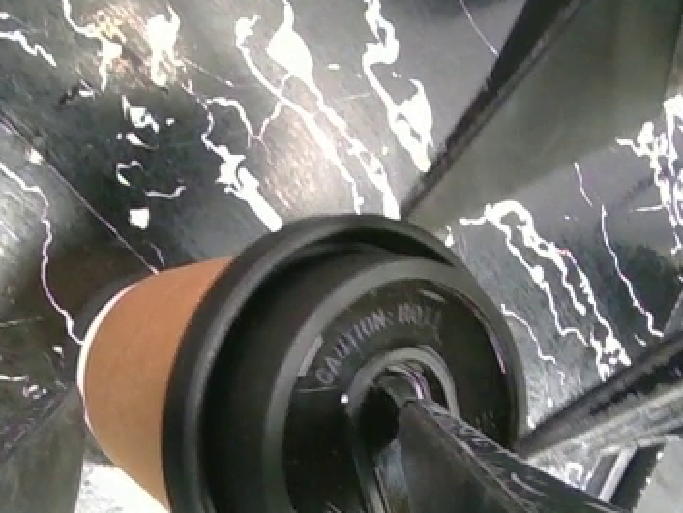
Which of these two is further from the camera: the point at x=602, y=479, the point at x=120, y=171? Answer: the point at x=602, y=479
which is nearer, the point at x=389, y=113 or the point at x=416, y=328 Answer: the point at x=416, y=328
Tell me the distance between the camera and the point at x=47, y=39. Answer: 8.2 inches
Next: the point at x=662, y=72 or the point at x=465, y=453, which is closer to the camera? Answer: the point at x=465, y=453
I want to know how far the point at x=662, y=72 is from the point at x=47, y=39. Answer: 6.2 inches
Estimate the real-world distance between the point at x=602, y=479 and the point at x=465, y=453. Answer: 12.4 inches
Please compute the straight-line distance between the point at x=120, y=171 and the point at x=416, y=328. Answer: 4.4 inches
